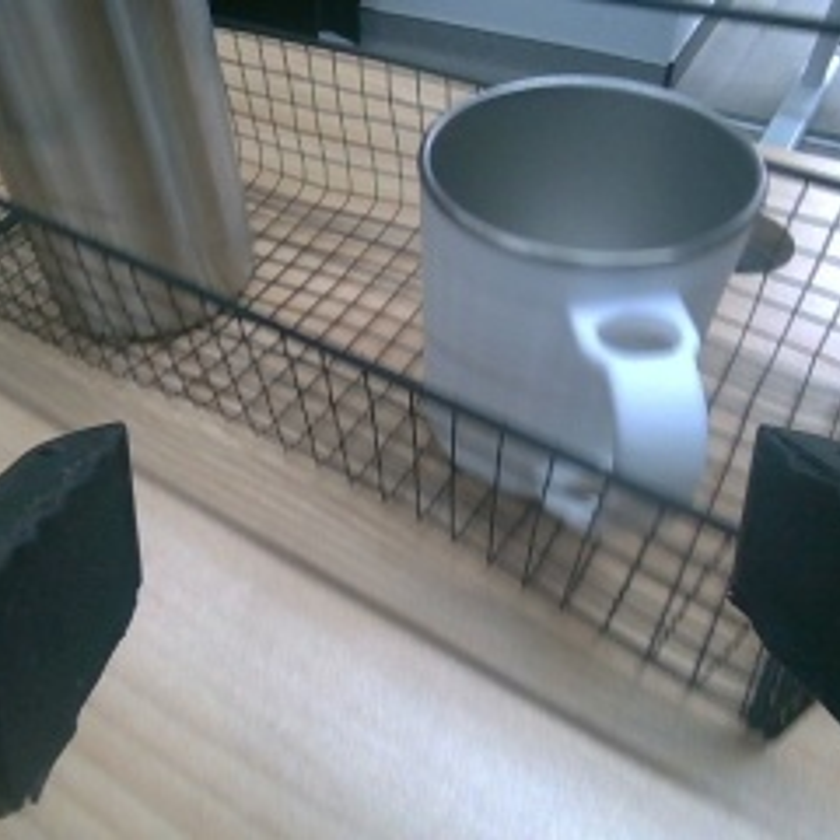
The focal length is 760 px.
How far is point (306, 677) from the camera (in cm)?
21.6
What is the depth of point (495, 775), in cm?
19.6
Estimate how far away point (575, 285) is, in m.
0.170
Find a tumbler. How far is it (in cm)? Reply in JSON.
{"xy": [110, 141], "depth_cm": 25.2}
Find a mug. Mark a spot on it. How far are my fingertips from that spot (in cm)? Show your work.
Where the fingertips would meet: pixel (429, 463), depth ≈ 11.2 cm
Mug: pixel (582, 299), depth ≈ 17.2 cm
Ahead = object depth - fingertip depth = 17.2 - 11.2 = 6.0 cm
Right of the fingertips ≈ 3.9 cm
Down from the fingertips ≈ -3.4 cm
Distance = √(ahead² + right² + down²) = √(6.0² + 3.9² + (-3.4)²) = 7.9 cm
